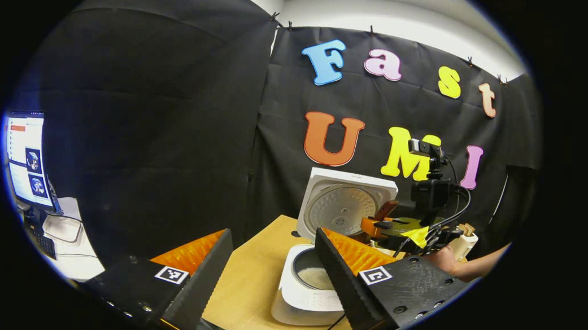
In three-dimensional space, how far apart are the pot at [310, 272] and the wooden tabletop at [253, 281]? 0.155 m
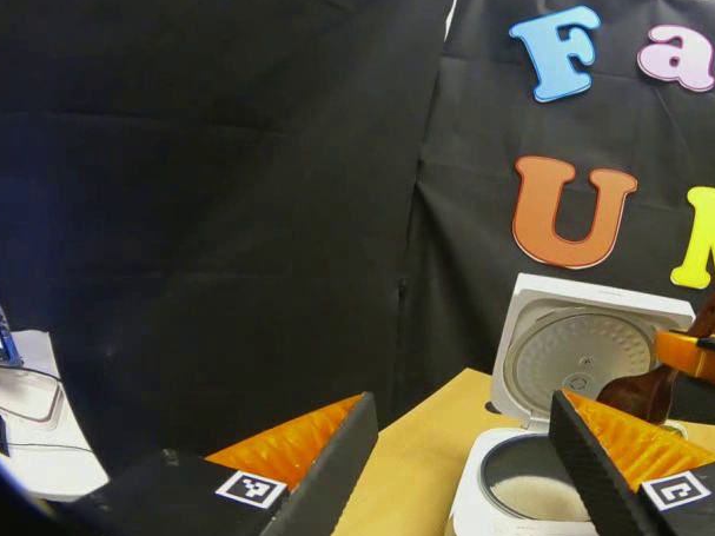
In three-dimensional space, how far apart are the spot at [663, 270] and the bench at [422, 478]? 0.733 m
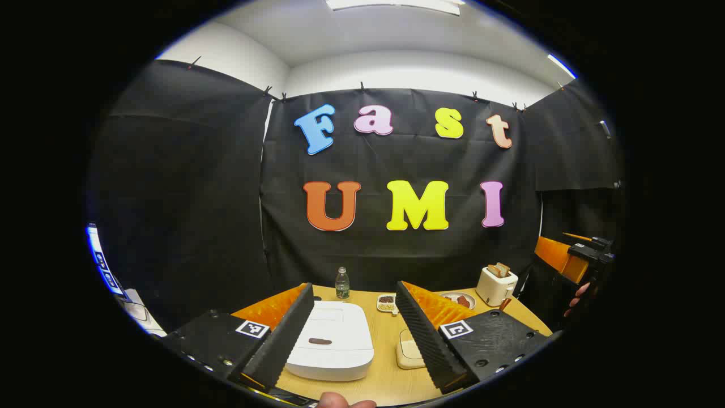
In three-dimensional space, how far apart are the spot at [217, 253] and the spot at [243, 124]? 0.772 m
